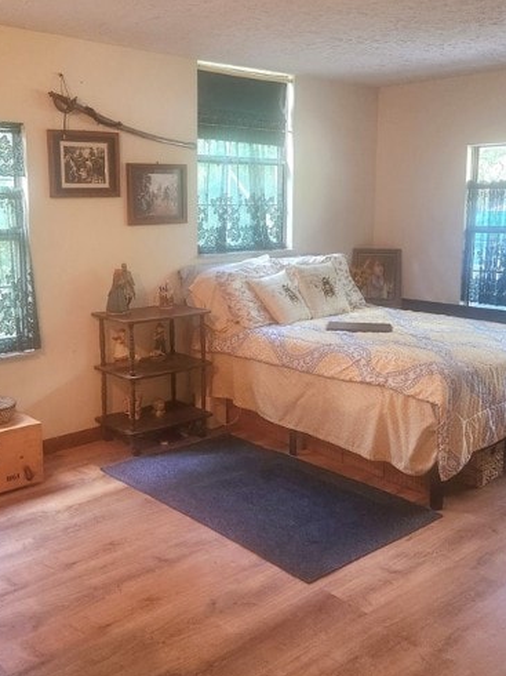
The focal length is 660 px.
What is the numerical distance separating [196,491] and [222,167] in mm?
2354

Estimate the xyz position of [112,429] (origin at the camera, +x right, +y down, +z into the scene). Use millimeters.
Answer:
(-867, 557, 4081)

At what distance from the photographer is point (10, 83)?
138 inches

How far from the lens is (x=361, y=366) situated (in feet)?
11.5

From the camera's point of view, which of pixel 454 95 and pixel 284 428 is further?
pixel 454 95

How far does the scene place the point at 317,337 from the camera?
3.91 metres

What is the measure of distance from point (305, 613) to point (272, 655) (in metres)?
0.27

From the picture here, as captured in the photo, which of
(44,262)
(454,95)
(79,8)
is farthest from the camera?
(454,95)

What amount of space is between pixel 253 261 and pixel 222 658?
2.84m

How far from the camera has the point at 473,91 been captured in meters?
5.01

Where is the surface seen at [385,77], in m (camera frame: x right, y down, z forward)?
(1.06, -2.09, 5.16)

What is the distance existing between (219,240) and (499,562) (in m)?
2.82

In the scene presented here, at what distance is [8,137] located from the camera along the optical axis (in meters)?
3.57

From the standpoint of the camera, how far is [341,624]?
97.3 inches

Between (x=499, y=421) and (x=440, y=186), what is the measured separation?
8.29 feet

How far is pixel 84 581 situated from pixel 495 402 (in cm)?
216

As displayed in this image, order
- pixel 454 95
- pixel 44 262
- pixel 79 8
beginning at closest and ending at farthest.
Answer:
pixel 79 8
pixel 44 262
pixel 454 95

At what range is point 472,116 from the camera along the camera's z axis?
5.05 metres

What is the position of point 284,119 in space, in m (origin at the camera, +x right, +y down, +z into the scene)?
(0.25, -1.71, 5.03)

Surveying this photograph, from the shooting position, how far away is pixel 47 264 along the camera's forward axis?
3848 mm

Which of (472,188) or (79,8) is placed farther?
(472,188)

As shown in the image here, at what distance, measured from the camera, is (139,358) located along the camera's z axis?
432 centimetres

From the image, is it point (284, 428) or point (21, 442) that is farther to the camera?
point (284, 428)
